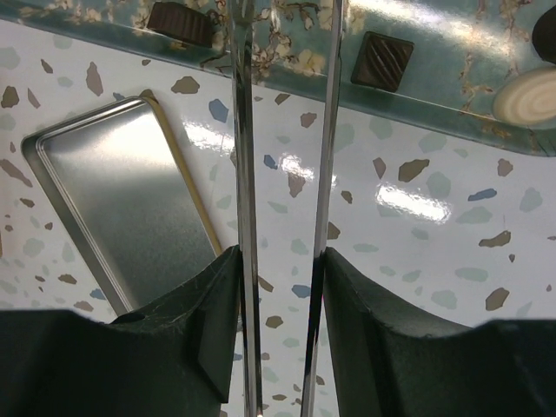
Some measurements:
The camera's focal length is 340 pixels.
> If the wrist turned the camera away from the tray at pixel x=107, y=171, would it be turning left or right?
right
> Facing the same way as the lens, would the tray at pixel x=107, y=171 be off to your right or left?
left
